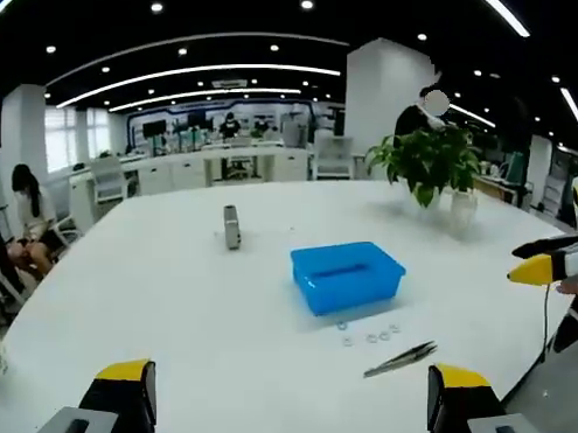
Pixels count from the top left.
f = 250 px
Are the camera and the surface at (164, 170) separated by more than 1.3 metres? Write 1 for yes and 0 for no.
1
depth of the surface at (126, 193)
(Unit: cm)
About 233.7 centimetres.
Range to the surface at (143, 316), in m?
About 0.316 metres.
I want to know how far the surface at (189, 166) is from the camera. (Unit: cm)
About 247.4 centimetres.
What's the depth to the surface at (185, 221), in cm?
About 70.1 centimetres.
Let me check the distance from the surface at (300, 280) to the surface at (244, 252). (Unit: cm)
About 18.5 centimetres.
